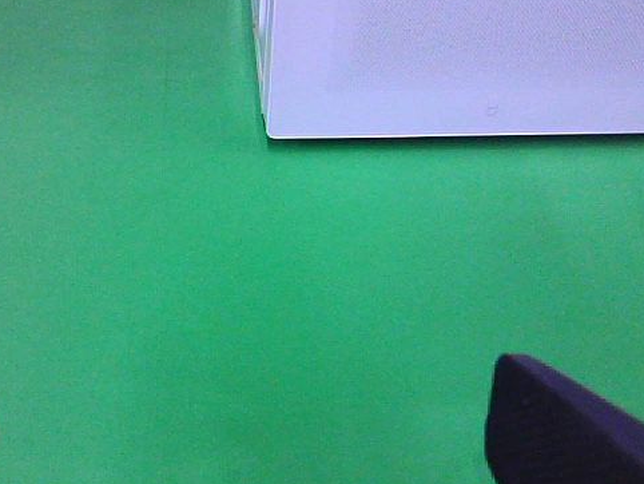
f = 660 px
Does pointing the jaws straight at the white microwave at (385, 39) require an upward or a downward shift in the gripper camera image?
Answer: Up
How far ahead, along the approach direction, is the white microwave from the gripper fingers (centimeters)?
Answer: 39.9 cm
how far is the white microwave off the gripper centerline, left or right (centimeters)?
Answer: 11.3 cm right
